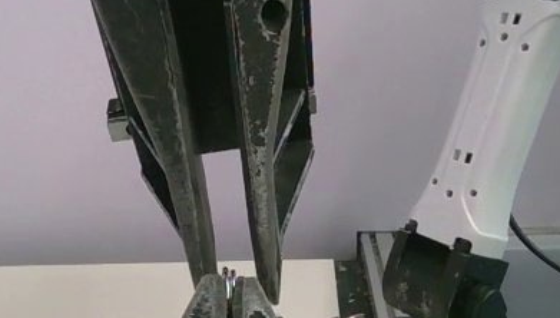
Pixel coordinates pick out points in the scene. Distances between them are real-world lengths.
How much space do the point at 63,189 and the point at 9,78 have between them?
15.9 cm

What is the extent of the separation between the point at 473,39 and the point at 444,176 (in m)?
0.332

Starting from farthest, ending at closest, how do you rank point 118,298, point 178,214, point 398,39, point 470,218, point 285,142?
point 398,39 > point 118,298 > point 470,218 > point 285,142 > point 178,214

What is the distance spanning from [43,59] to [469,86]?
0.529 metres

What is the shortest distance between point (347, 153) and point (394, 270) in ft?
1.072

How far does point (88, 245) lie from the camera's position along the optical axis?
84.4 cm

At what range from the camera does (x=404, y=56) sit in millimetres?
760

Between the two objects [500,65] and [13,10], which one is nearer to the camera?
[500,65]

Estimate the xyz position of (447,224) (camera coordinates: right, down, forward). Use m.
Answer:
(0.123, 0.049, 0.463)

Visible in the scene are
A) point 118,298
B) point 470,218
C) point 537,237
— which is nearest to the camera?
point 470,218

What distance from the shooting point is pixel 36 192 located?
0.821 metres

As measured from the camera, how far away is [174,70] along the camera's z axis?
0.176m

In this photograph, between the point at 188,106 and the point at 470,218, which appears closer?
the point at 188,106

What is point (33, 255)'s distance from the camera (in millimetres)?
852

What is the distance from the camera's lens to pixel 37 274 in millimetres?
774

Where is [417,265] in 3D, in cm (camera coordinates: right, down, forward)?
(10.4, 8.2, 47.4)

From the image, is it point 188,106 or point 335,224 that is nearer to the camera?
point 188,106

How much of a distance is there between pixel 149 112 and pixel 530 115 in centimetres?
35.5

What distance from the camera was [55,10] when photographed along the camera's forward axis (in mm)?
748

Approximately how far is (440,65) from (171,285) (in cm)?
41.7

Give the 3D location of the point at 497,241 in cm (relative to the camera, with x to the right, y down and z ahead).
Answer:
(15.9, 6.1, 46.2)

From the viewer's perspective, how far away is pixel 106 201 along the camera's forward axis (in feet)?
2.703

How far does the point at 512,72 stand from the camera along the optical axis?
0.453 meters
